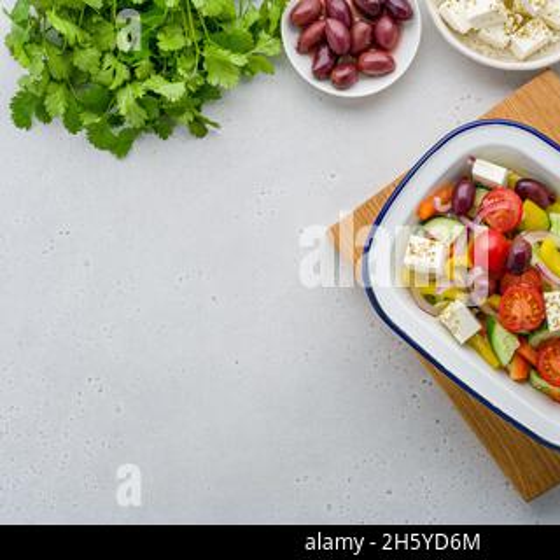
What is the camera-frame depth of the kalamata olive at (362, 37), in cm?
81.0
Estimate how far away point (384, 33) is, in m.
0.808
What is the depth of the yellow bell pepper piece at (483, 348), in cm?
71.0
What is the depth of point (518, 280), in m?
0.706
